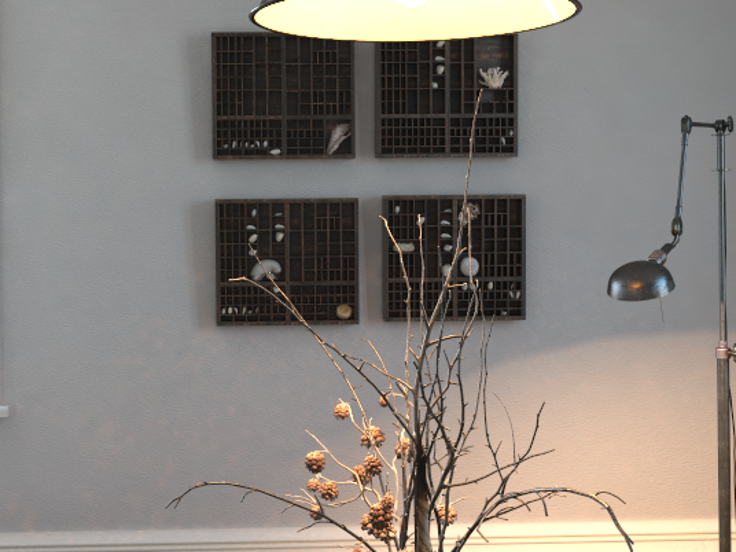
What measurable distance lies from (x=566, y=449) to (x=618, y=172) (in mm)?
943

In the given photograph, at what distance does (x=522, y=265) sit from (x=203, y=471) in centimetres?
125

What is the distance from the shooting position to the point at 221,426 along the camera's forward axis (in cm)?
402

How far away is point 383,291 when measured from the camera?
401cm

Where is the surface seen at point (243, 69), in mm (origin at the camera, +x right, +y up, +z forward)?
(-409, 680, 3964)

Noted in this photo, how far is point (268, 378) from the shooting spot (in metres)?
4.03

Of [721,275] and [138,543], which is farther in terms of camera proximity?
[138,543]

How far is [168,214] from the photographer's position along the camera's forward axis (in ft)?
13.1

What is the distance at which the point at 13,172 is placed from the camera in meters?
3.92

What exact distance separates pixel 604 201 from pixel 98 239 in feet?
5.55

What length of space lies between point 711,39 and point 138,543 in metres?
2.54

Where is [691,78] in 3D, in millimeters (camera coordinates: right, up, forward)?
(1082, 663, 4138)

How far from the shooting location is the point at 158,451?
158 inches

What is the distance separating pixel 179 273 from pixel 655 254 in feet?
5.56

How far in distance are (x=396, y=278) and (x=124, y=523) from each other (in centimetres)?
121

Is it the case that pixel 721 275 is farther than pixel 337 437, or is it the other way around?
pixel 337 437

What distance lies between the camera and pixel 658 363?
416 centimetres

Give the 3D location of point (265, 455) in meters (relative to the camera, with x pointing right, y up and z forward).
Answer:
(-0.34, -0.59, 4.04)

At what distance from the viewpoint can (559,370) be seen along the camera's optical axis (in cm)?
413

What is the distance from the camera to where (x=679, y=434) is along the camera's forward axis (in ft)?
13.7
